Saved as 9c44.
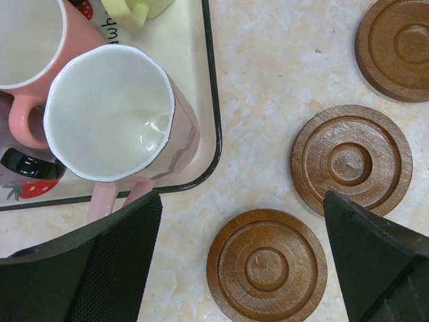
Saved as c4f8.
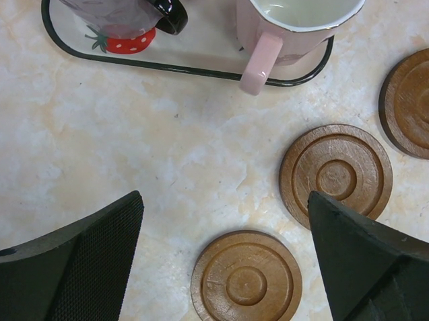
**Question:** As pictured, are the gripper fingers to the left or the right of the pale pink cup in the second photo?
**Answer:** left

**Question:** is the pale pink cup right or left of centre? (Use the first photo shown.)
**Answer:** left

